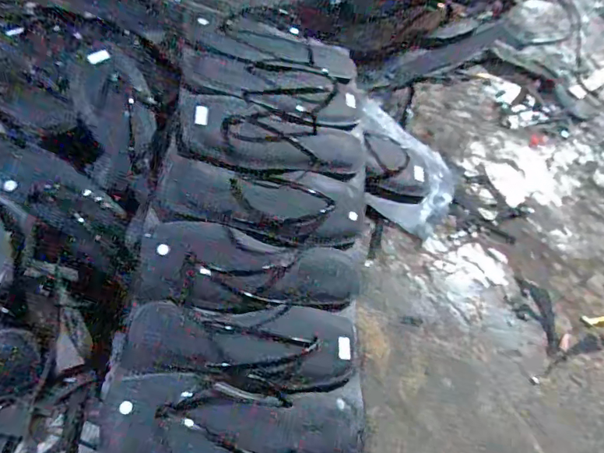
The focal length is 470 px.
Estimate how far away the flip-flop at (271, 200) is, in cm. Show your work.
Edges: (156, 190), (365, 216)
Actual size ≈ 26.9 cm
Size in pixels = √((365 − 156)² + (216 − 190)²) = 211 px
Distance from the camera = focal length × actual size ÷ size in pixels = 470 × 26.9 ÷ 211 = 59.9 cm
